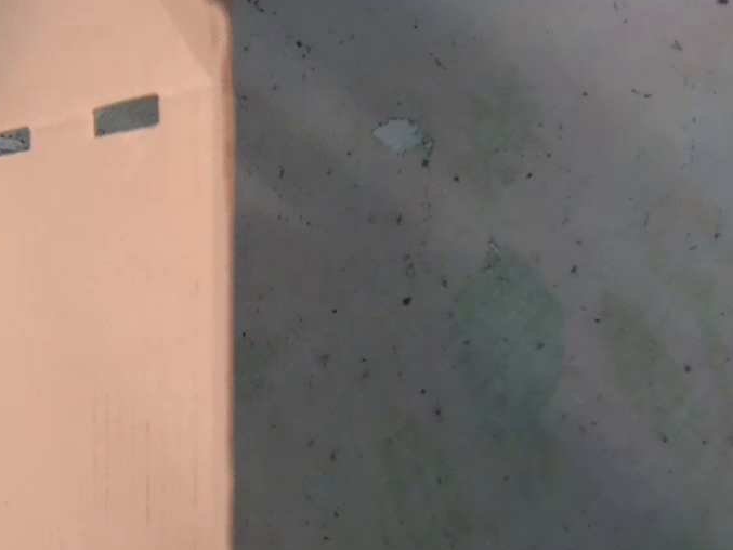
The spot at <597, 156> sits 24 centimetres from the camera.
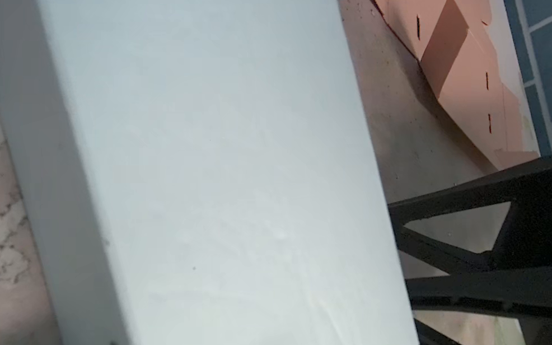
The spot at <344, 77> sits 15 centimetres from the camera.
